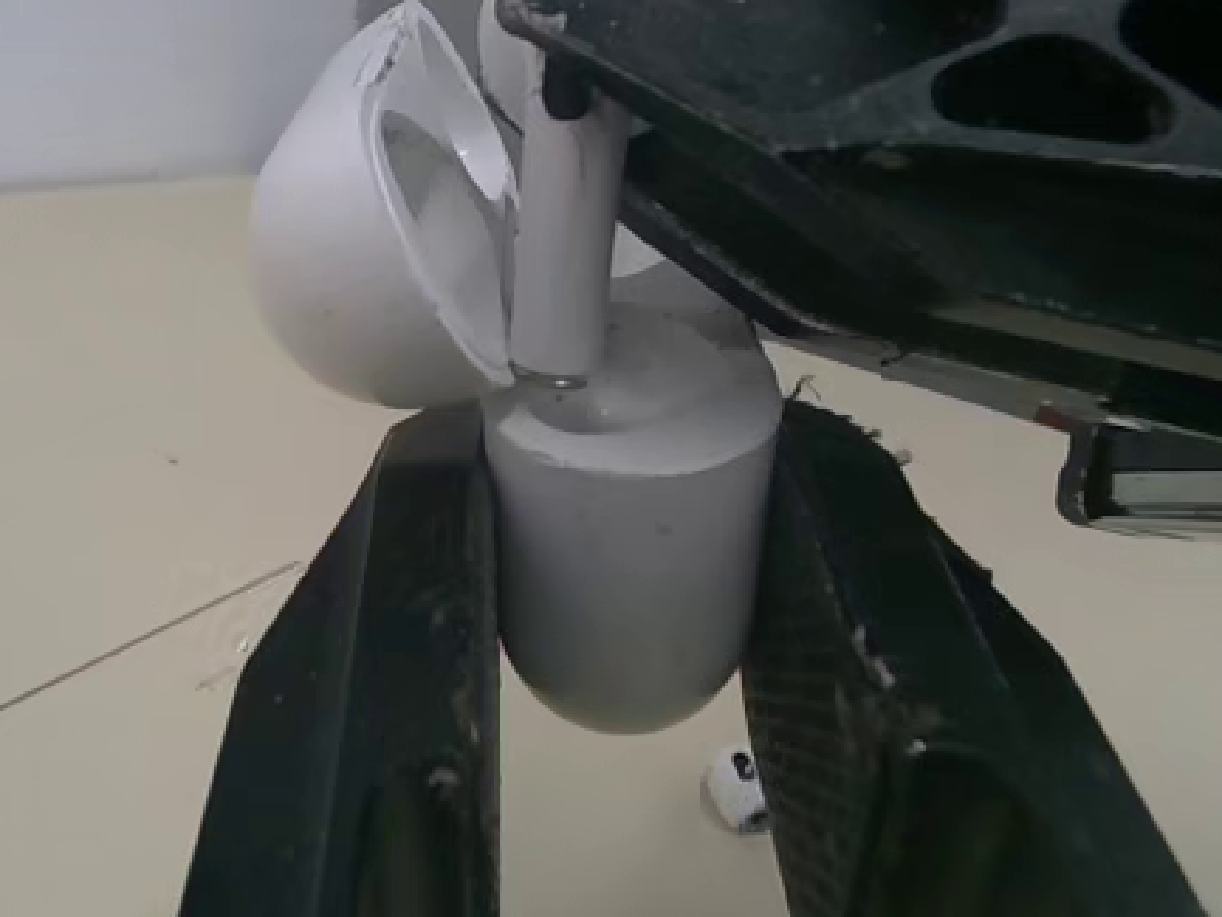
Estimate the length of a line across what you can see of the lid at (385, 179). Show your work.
Real size ~ 3.0 cm
Endpoints: (385, 12), (385, 404)
Size in the image = 404 - 12 = 392 px
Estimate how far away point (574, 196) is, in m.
0.07
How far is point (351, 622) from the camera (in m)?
0.07
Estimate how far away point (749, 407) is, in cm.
7.5
